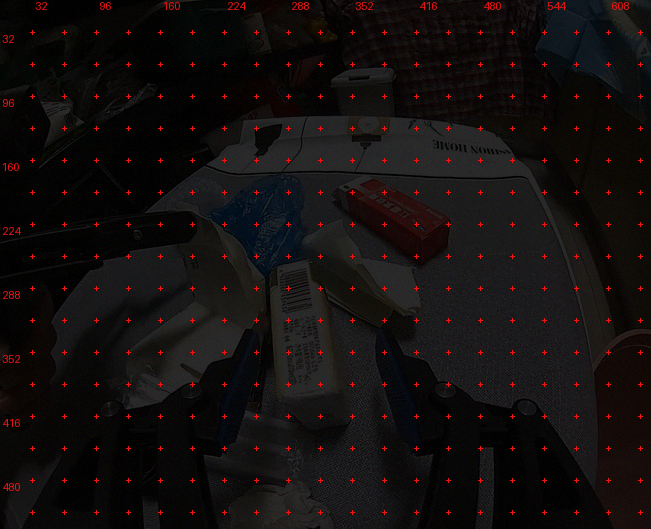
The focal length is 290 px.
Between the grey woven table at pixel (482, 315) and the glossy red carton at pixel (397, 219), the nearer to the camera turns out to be the grey woven table.
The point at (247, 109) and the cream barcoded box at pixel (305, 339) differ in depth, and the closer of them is the cream barcoded box at pixel (305, 339).
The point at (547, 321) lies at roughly 14cm from the camera.
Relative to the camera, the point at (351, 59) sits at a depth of 89cm.
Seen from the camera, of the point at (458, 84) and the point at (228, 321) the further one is the point at (458, 84).
